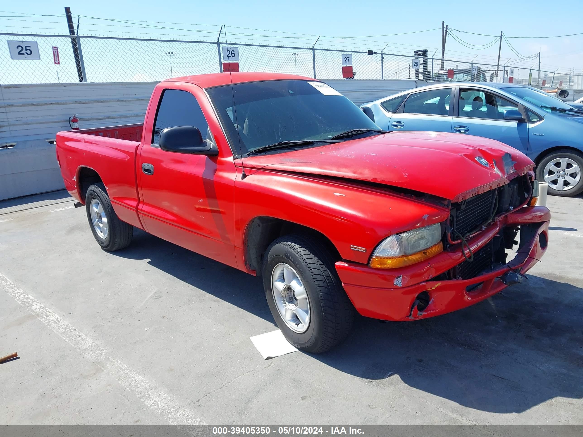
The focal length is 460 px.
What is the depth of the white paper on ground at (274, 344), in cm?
329.9
